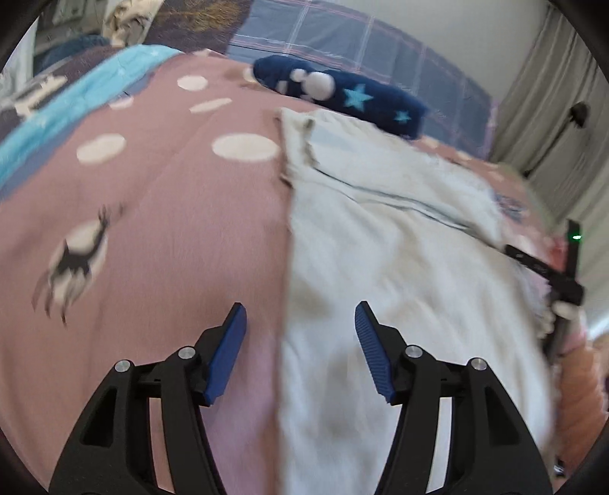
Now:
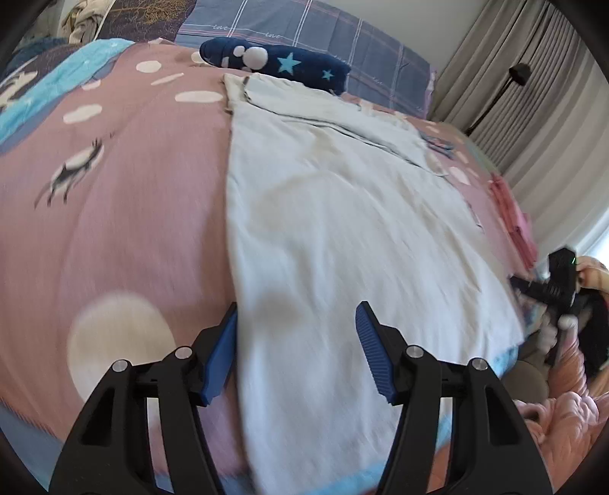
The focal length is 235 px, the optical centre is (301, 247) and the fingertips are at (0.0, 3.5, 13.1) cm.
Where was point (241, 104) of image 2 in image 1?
[303, 172]
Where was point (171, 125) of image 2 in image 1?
[204, 208]
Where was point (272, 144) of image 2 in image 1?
[346, 255]
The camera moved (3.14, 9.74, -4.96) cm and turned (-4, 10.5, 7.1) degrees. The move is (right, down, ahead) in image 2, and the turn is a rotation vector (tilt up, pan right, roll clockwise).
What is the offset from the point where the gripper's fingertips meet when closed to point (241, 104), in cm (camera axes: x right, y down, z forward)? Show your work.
Same point in image 1: (303, 172)
Lens distortion: too large to triangulate
Depth by eye ≈ 24.7 cm
Right of the camera ≈ -7.5 cm
Down from the camera ≈ -17.9 cm
From the fingertips = (right, down, depth) - fingertips = (-7.5, -17.9, 24.7) - (0.0, 3.5, 13.1) = (-7.5, -21.4, 11.6) cm
Would closing now pinch that exact spot? no
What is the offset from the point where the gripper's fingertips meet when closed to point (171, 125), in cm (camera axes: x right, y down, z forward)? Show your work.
Same point in image 1: (204, 208)
Lens distortion: too large to triangulate
Depth by eye ≈ 18.9 cm
Right of the camera ≈ -13.2 cm
Down from the camera ≈ -12.4 cm
From the fingertips = (right, down, depth) - fingertips = (-13.2, -12.4, 18.9) - (0.0, 3.5, 13.1) = (-13.2, -15.9, 5.8) cm
Would closing now pinch that exact spot? no
